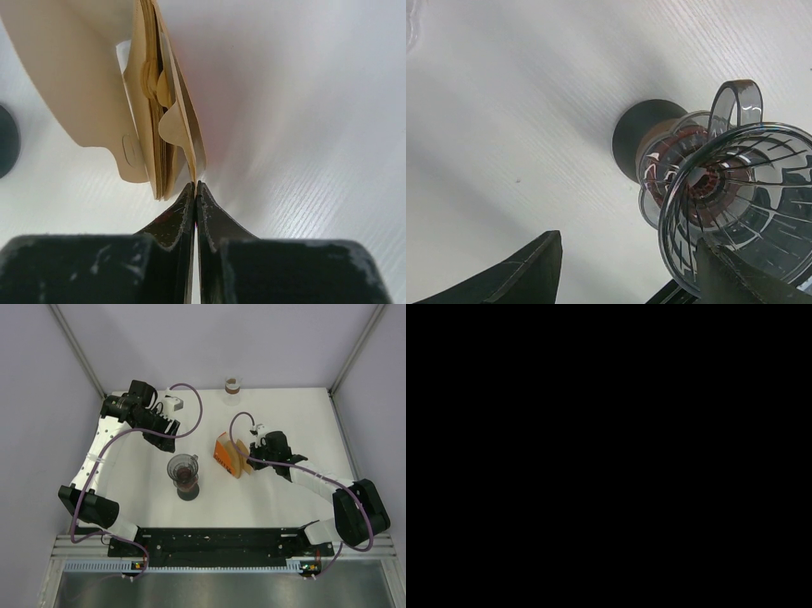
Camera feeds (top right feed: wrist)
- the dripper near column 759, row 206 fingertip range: 0.13m.
